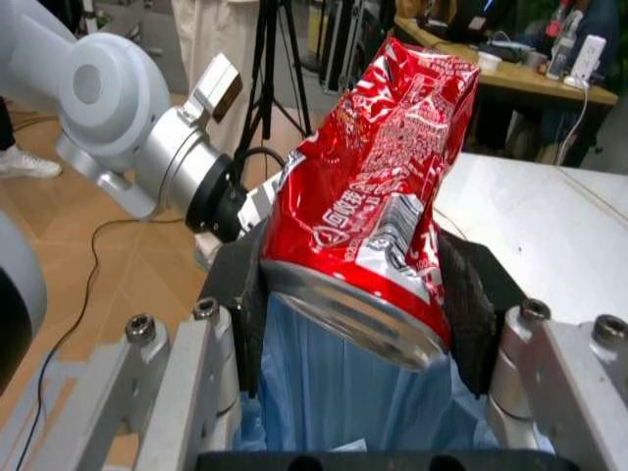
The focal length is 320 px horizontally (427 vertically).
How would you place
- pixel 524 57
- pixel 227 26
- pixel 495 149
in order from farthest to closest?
pixel 495 149 → pixel 524 57 → pixel 227 26

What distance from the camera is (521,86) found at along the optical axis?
4.478 feet

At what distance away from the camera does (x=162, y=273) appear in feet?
4.60

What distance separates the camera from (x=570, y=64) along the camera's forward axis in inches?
57.89

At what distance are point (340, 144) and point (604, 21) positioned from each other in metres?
2.42

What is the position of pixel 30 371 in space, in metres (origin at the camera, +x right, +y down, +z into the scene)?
(-0.937, 0.331, 1.052)

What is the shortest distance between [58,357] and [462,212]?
1.31 metres

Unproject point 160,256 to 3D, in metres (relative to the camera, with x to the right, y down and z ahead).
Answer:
(-0.696, 0.061, 1.462)

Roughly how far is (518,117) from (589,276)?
2.16 metres

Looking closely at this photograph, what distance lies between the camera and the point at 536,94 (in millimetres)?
1401

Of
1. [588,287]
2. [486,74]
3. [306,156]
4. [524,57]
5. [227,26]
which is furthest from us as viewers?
[524,57]

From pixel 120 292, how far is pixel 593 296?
57.48 inches

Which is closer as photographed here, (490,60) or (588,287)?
(588,287)

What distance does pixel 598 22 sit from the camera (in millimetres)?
1732

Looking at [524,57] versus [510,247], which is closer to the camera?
[510,247]

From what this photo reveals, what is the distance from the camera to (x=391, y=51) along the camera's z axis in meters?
0.14

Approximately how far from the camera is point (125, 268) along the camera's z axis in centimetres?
138.2

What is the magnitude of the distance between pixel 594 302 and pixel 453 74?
0.43m

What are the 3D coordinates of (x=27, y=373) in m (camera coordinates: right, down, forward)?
(-0.939, 0.333, 1.043)

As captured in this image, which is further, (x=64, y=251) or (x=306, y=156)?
(x=64, y=251)

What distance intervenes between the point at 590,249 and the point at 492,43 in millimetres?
1477

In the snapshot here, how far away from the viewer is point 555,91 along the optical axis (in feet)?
4.59

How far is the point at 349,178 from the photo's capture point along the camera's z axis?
0.383 ft
